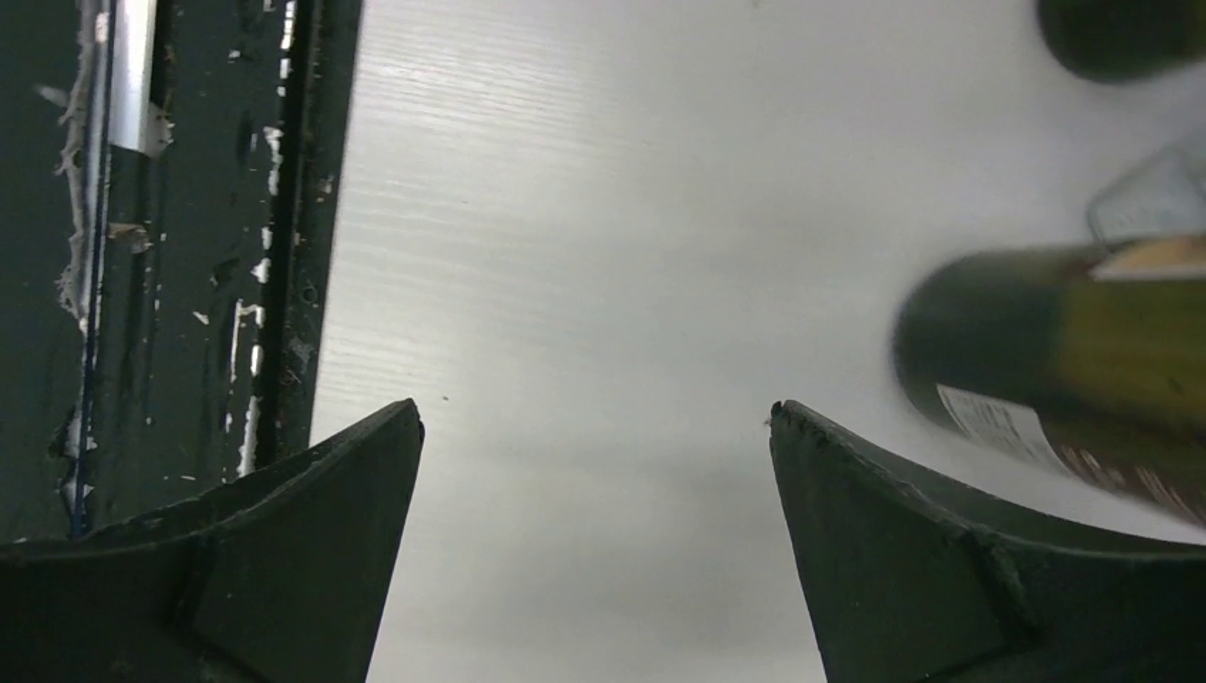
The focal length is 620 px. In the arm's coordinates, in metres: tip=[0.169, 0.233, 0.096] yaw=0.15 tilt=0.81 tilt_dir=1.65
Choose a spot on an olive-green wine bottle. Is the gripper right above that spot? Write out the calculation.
Olive-green wine bottle: at (1048, 340)
Going straight down, the gripper lands at: (577, 366)
Error right in the picture ≈ 0.123 m
Error up in the picture ≈ 0.017 m
Picture right, in the arm's axes = (cos(yaw), sin(yaw)) = (cos(0.15), sin(0.15)) = (0.989, 0.149)
Picture up, in the arm's axes = (-sin(yaw), cos(yaw)) = (-0.149, 0.989)
Move = error right × picture right + error up × picture up = 0.123 × (0.989, 0.149) + 0.017 × (-0.149, 0.989) = (0.119, 0.035) m
Target = tip + move = (0.169, 0.233) + (0.119, 0.035) = (0.288, 0.268) m
Length of the move = √(0.119² + 0.035²) = 0.124 m
Lined up (within 0.02 m)? 0.124 ≥ 0.02, so no
